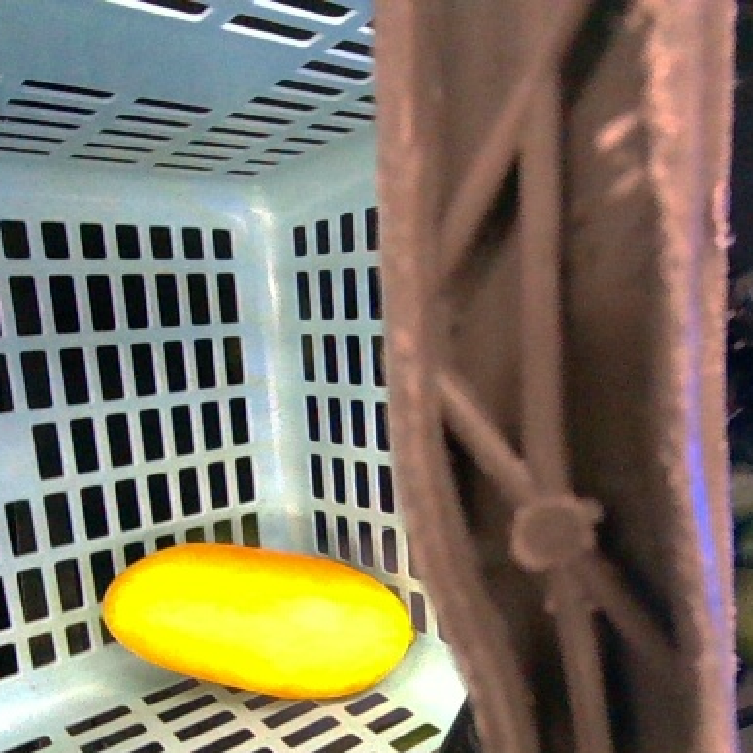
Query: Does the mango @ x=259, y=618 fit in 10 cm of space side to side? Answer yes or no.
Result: yes
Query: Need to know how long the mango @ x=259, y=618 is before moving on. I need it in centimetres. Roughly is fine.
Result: 12
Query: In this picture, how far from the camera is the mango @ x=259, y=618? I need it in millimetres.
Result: 286
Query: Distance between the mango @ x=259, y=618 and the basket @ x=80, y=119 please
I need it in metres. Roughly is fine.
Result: 0.17
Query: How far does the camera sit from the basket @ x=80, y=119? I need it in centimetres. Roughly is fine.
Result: 22
